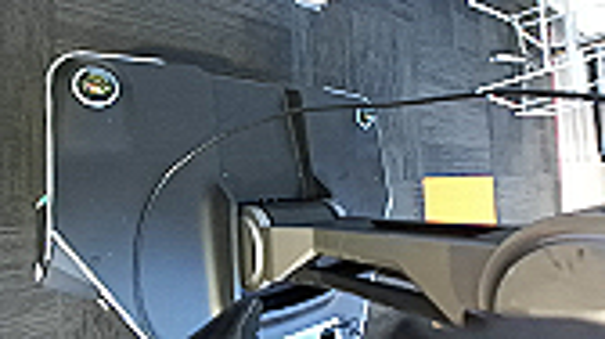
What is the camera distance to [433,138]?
55.72 inches

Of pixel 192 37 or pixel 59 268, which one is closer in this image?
pixel 59 268

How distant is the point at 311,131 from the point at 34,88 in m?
0.54

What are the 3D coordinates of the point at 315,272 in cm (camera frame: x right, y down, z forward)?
(2.1, 11.7, 40.4)

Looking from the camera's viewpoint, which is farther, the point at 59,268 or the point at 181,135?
the point at 181,135

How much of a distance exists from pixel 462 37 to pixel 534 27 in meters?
0.95

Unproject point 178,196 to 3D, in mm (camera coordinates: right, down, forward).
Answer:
(-189, 29, 510)

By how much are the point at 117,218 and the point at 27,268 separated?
1.090 ft

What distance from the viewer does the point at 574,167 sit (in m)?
2.41

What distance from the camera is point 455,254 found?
25.7cm

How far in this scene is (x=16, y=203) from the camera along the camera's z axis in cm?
59.6

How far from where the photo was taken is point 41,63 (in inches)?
24.60

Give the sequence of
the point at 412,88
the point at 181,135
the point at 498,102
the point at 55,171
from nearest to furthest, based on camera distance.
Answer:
the point at 55,171
the point at 181,135
the point at 412,88
the point at 498,102

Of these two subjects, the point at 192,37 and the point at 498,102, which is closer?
the point at 192,37

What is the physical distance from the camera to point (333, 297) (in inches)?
24.38

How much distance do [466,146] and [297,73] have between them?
1.00 metres

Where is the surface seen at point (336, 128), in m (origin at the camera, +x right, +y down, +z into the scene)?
(0.086, -0.112, 0.720)

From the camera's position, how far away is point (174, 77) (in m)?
0.52

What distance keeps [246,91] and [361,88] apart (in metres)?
0.64

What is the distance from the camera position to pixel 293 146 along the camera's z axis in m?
0.68

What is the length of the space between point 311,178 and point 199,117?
0.840ft

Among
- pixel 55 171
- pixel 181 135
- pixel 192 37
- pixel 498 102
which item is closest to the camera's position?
pixel 55 171

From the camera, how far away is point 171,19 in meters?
0.78
